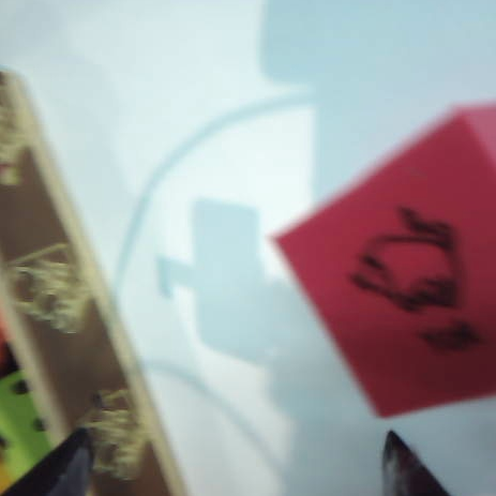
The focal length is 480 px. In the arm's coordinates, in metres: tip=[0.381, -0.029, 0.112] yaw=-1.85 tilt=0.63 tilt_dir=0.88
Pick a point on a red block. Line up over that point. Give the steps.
Red block: pixel (455, 286)
Going straight down, the gripper lands at: (388, 319)
Gap right in the picture ≈ 0.031 m
Gap up in the picture ≈ 0.032 m
Picture right, in the arm's axes = (cos(yaw), sin(yaw)) = (cos(-1.85), sin(-1.85)) = (-0.276, -0.961)
Picture up, in the arm's axes = (-sin(yaw), cos(yaw)) = (0.961, -0.276)
Move = gap right × picture right + gap up × picture up = 0.031 × (-0.276, -0.961) + 0.032 × (0.961, -0.276) = (0.022, -0.039) m
Goal = tip + move = (0.381, -0.029) + (0.022, -0.039) = (0.403, -0.068) m
Distance to move = √(0.022² + (-0.039)²) = 0.045 m
Lined up before the move (within 0.02 m)? 0.045 ≥ 0.02, so no
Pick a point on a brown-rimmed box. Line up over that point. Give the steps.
Brown-rimmed box: pixel (39, 297)
Going straight down, the gripper lands at: (388, 319)
Gap right in the picture ≈ -0.145 m
Gap up in the picture ≈ -0.016 m (as if seen from straight overhead; perspective puts the point's pixel above the landing spot)
Picture right, in the arm's axes = (cos(yaw), sin(yaw)) = (cos(-1.85), sin(-1.85)) = (-0.276, -0.961)
Picture up, in the arm's axes = (-sin(yaw), cos(yaw)) = (0.961, -0.276)
Move = gap right × picture right + gap up × picture up = -0.145 × (-0.276, -0.961) + (-0.016) × (0.961, -0.276) = (0.025, 0.144) m
Goal = tip + move = (0.381, -0.029) + (0.025, 0.144) = (0.406, 0.115) m
Distance to move = √(0.025² + 0.144²) = 0.146 m
Lined up before the move (within 0.02 m)? 0.146 ≥ 0.02, so no
